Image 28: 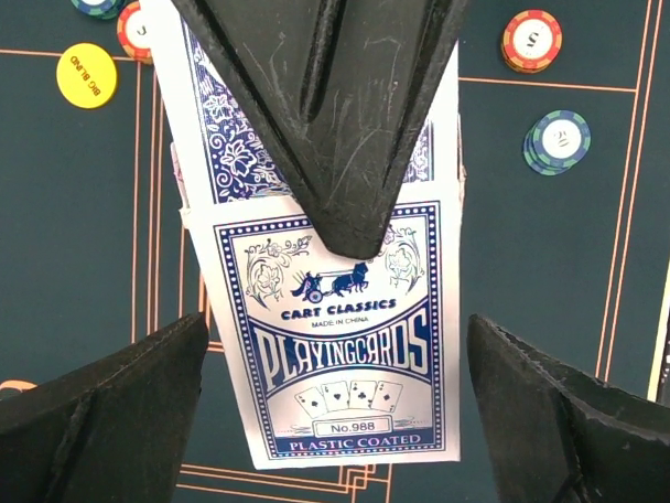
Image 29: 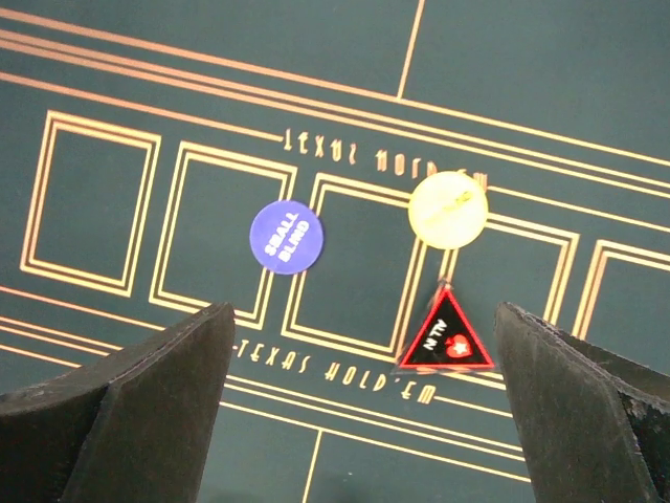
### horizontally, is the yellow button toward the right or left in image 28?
left

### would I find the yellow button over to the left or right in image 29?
right

